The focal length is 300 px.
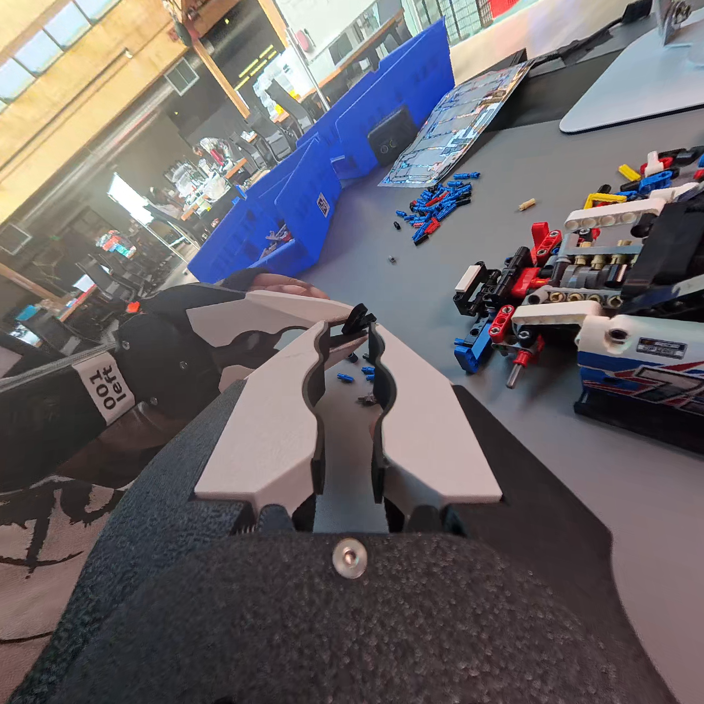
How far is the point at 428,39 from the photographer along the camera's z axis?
517 mm

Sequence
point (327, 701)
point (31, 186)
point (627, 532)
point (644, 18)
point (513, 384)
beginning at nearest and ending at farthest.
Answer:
1. point (327, 701)
2. point (627, 532)
3. point (513, 384)
4. point (644, 18)
5. point (31, 186)

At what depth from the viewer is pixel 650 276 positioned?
0.382ft

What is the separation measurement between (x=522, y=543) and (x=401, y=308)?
234 mm

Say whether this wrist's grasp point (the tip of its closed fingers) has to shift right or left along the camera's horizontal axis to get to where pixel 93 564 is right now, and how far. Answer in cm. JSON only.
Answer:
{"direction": "left", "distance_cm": 4.6}

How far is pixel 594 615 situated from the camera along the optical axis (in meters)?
0.047

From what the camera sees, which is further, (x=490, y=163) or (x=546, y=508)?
(x=490, y=163)

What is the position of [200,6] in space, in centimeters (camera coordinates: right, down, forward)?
(-257.1, -583.9, 499.6)

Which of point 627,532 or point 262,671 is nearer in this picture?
point 262,671

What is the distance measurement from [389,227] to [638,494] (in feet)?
1.163

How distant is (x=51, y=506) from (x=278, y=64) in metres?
4.991

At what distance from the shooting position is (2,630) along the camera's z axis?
16.6 cm

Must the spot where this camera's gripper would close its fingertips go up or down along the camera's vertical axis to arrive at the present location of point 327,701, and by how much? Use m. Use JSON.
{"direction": "down", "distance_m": 0.058}

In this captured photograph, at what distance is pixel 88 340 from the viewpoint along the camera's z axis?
311.2cm

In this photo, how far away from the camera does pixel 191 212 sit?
2.492 metres

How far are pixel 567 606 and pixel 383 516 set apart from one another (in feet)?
0.464

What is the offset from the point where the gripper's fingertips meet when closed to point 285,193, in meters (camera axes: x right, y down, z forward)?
(-0.092, -0.204, 0.253)

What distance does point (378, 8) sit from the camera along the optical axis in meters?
2.793

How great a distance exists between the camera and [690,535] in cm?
10.7

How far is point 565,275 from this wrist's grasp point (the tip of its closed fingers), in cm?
12.1

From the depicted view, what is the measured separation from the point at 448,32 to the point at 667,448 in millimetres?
6032

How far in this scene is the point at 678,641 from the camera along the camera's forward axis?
3.77 inches

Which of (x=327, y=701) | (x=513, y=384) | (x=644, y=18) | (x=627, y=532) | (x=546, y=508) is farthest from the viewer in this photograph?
(x=644, y=18)

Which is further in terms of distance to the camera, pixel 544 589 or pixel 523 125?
pixel 523 125

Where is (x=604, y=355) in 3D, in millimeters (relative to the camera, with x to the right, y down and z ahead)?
(105, 1, 123)

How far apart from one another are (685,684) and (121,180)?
17.852 ft

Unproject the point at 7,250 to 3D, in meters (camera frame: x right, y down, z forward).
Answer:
(-5.583, -1.637, 4.787)
